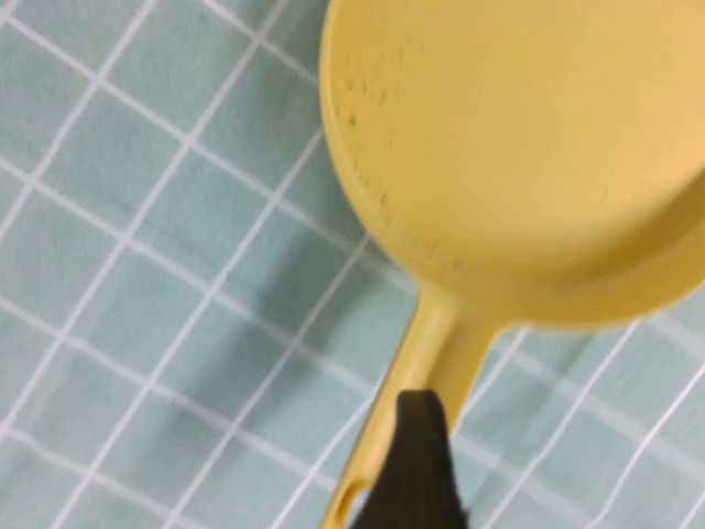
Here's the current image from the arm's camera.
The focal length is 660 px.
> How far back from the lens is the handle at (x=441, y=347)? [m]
~0.264 m
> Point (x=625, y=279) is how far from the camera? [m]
~0.286 m
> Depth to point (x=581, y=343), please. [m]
~0.302 m
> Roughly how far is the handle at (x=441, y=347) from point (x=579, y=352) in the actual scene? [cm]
~7.9 cm
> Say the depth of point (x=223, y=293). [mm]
~268 mm
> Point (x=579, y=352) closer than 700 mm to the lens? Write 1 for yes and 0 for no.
1
